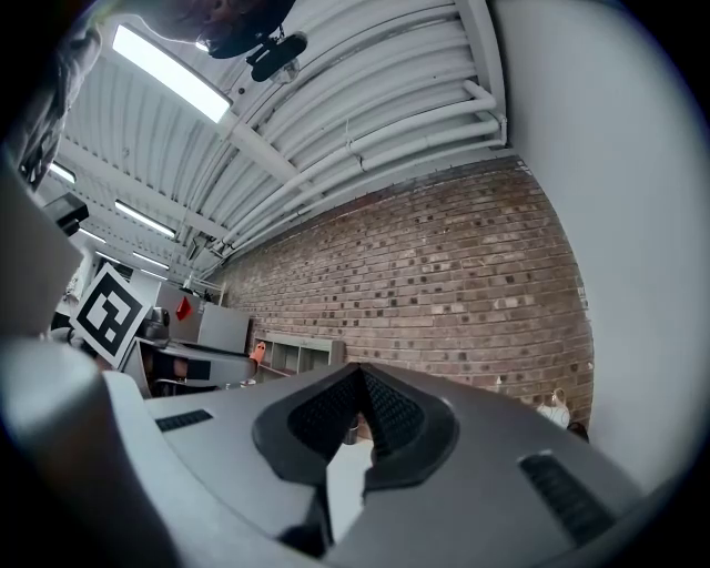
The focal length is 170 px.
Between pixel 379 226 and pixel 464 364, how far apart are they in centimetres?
100.6

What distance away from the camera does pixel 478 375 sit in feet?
2.020

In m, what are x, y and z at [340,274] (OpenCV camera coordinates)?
(-0.142, -0.048, 1.235)

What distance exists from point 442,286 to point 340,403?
88.4 cm

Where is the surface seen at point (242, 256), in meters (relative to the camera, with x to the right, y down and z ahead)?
(-2.005, -0.416, 2.534)

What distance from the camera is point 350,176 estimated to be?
3.882 feet

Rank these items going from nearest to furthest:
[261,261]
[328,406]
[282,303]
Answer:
1. [328,406]
2. [282,303]
3. [261,261]

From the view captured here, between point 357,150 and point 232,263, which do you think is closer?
point 357,150

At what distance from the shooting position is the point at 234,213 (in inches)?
83.37

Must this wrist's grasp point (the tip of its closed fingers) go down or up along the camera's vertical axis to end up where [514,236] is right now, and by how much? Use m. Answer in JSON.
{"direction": "up", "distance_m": 0.292}

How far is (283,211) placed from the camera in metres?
1.565

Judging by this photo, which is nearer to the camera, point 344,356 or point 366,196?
point 344,356

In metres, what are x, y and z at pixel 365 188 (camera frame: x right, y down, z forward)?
(0.055, -0.820, 1.371)

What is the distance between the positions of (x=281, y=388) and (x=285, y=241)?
2.025m

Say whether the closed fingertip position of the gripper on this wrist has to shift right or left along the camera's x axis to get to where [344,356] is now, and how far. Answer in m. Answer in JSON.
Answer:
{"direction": "left", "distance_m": 0.086}

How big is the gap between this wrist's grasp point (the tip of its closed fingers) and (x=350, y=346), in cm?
96.4

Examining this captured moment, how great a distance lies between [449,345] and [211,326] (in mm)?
1916

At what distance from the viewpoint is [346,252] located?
50.03 inches

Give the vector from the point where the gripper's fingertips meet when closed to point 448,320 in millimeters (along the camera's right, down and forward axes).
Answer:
(454, 142, 666)

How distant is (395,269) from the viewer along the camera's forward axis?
40.04 inches

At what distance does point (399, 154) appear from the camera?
0.970 m

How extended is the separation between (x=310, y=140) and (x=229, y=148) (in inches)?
36.87

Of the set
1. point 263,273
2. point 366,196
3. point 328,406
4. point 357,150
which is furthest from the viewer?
point 263,273

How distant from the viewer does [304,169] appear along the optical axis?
1445mm

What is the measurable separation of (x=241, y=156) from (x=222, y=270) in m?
2.692

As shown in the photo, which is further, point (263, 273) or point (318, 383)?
point (263, 273)

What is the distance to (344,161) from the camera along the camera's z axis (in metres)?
1.248
